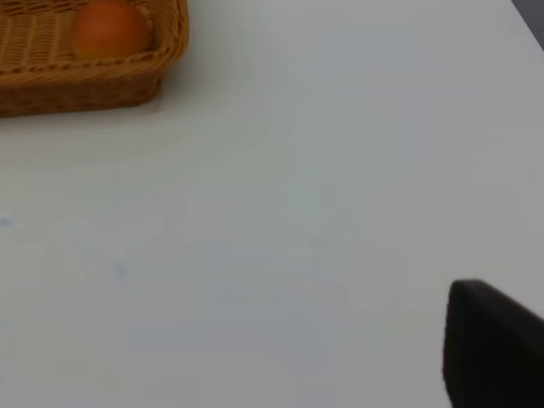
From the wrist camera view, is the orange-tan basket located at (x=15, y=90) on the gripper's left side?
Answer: yes
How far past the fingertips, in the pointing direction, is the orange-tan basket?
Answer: 0.387 m
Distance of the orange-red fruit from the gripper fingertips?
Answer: 0.449 m
